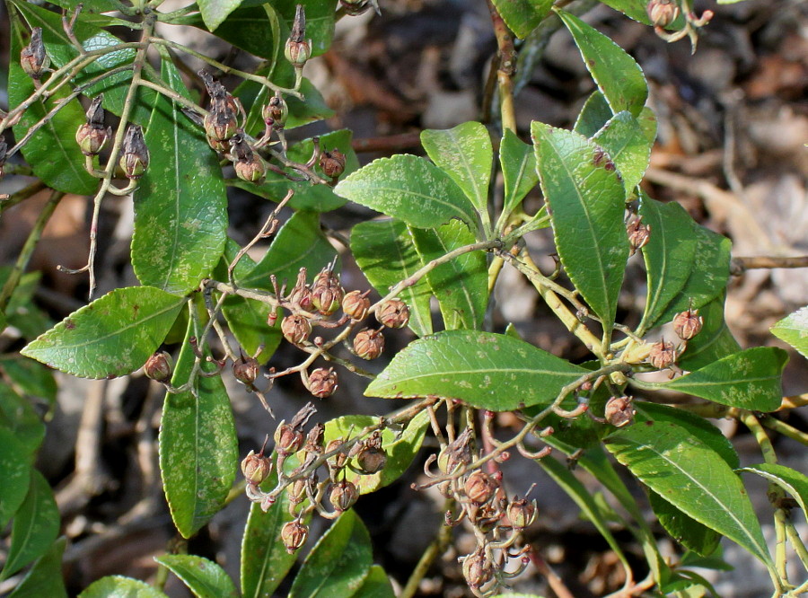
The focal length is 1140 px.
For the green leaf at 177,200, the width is 0.019 m.
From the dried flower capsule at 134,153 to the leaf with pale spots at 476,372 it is 0.081 m.
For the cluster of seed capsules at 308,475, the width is 0.028 m.
